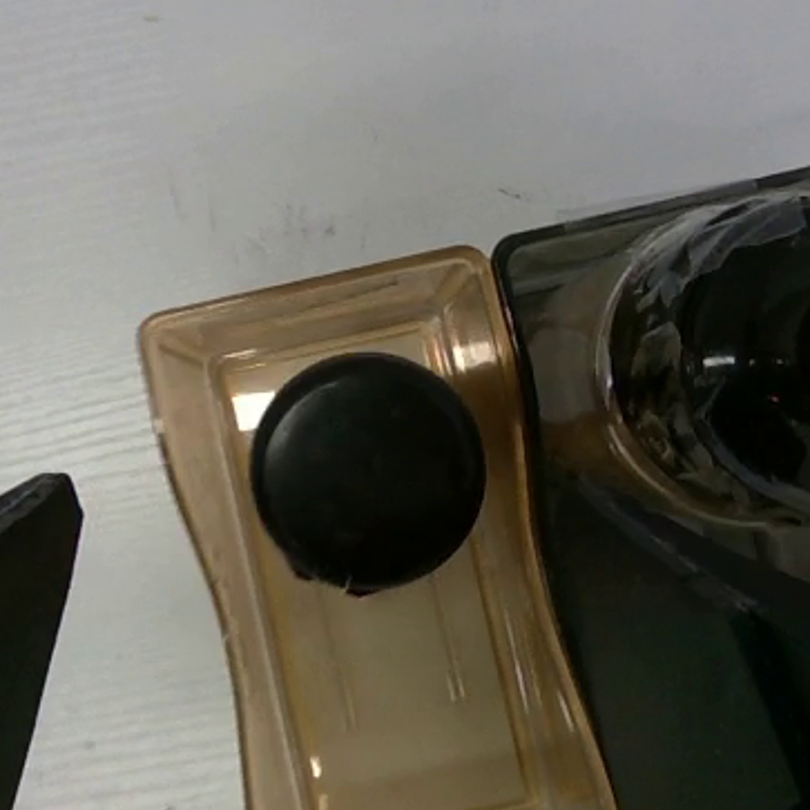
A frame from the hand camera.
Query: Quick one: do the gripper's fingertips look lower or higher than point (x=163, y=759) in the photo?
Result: In the photo, the gripper's fingertips appear higher than point (x=163, y=759).
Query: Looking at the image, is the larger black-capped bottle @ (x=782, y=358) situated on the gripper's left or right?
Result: Right, judging by the image.
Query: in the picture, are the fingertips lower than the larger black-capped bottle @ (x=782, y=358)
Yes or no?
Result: Yes.
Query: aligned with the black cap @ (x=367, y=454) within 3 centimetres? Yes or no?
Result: Yes.
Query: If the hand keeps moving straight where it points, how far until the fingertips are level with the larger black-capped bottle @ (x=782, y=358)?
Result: Estimated 0.4 inches.
